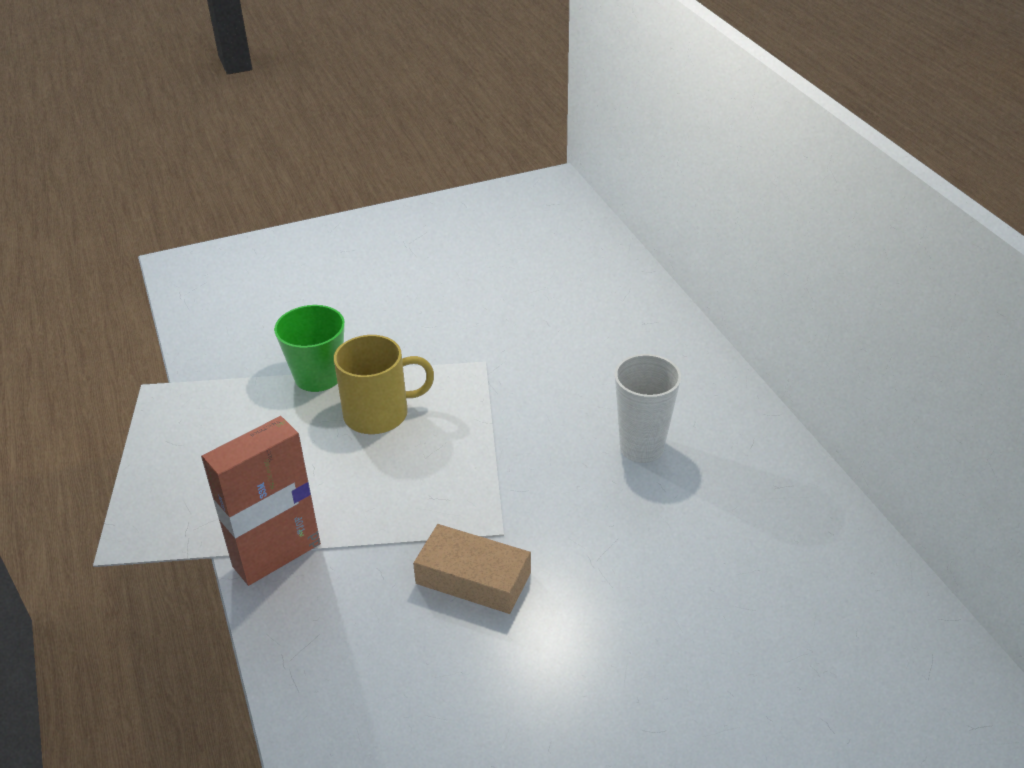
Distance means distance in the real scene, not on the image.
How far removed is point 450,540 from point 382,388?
0.23 m

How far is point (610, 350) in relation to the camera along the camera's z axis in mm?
1451

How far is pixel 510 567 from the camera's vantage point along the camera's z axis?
3.700 ft

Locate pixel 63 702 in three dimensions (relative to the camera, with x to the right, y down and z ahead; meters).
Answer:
(-0.773, 0.549, 1.886)

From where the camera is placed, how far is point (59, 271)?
2886 mm

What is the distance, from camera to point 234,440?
108.3 cm

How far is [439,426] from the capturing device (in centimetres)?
134.0

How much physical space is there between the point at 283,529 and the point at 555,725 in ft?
1.14

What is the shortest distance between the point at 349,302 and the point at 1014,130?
2.64 meters

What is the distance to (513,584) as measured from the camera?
1111 millimetres

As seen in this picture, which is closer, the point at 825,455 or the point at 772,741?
the point at 772,741

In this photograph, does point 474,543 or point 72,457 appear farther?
point 72,457

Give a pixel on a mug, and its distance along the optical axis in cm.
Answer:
(378, 392), 129.1 cm

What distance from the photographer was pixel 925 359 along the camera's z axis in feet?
3.55

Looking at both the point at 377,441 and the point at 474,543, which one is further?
the point at 377,441

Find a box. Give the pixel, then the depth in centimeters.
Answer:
[262, 499], 110.4 centimeters

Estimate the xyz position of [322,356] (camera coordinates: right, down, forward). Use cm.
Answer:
(-23.4, -3.4, 134.9)

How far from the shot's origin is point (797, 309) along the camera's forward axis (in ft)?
4.20

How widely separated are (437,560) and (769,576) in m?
0.35
